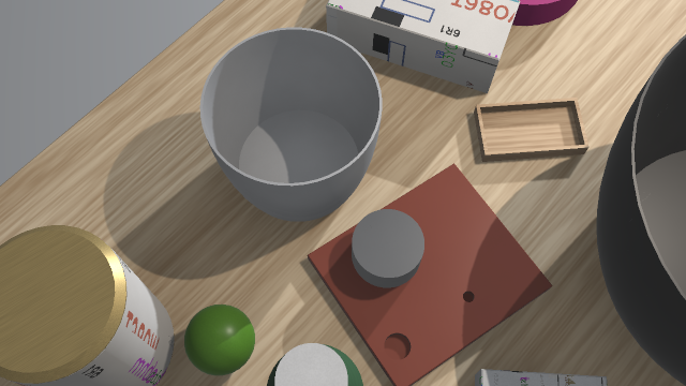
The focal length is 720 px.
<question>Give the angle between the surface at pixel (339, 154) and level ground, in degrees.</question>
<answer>approx. 0°</answer>
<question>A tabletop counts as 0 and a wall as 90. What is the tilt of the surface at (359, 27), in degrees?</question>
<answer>approx. 90°</answer>
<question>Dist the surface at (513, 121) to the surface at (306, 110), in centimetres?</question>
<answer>approx. 14.0 centimeters</answer>
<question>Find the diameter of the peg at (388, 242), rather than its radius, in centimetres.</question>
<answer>approx. 4.3 centimeters</answer>
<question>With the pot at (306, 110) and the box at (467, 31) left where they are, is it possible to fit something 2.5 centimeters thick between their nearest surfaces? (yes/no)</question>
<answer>yes</answer>
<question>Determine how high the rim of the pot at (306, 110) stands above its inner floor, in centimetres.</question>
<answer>approx. 7.7 centimeters</answer>
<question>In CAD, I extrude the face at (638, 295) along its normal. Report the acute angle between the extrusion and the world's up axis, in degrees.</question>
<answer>approx. 84°</answer>
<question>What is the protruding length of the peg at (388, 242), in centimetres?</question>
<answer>approx. 2.1 centimeters</answer>
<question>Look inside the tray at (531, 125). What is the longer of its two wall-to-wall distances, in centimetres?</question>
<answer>approx. 6.4 centimeters</answer>
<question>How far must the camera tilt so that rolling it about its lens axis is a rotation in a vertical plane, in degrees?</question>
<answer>approx. 67°</answer>
